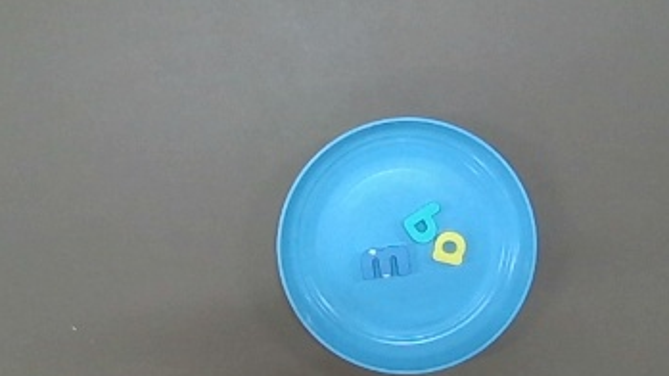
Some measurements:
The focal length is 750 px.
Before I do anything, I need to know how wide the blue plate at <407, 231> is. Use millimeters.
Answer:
195 millimeters.
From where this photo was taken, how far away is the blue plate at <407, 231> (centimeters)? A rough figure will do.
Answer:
58 centimeters.
